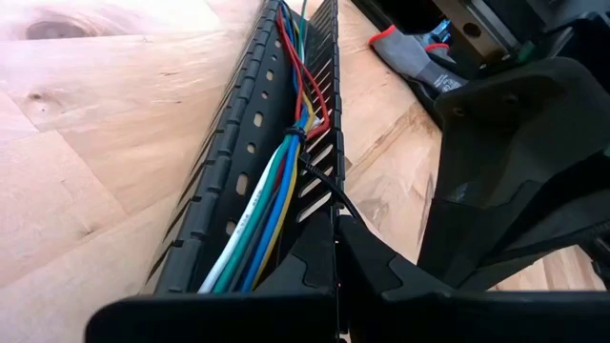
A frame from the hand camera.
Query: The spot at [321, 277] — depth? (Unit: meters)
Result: Maybe 0.06 meters.
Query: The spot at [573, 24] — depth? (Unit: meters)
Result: Maybe 0.11 meters.
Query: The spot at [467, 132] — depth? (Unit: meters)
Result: Maybe 0.12 meters.
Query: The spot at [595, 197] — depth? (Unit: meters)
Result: Maybe 0.09 meters.
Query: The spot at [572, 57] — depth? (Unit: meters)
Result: Maybe 0.10 meters.
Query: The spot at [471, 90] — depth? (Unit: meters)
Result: Maybe 0.12 meters.
